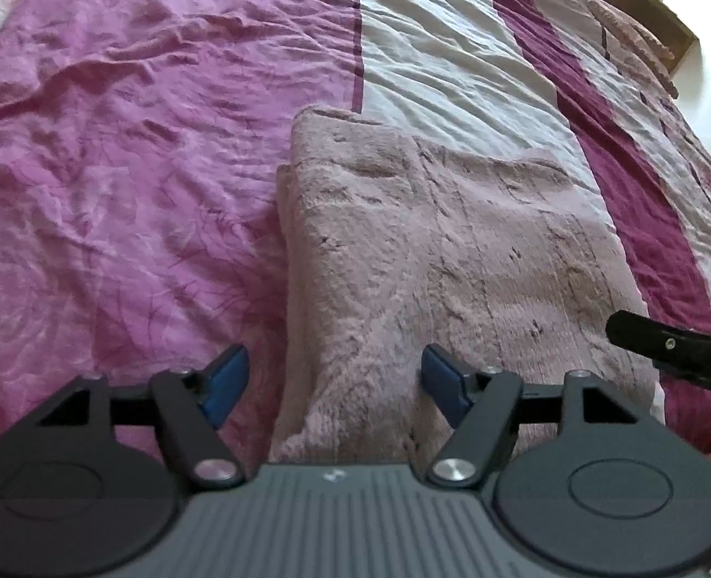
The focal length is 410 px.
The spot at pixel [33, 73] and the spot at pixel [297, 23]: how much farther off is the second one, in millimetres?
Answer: 158 millimeters
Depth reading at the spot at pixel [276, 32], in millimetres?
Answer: 358 millimeters
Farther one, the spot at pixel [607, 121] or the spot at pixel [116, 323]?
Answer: the spot at pixel [607, 121]
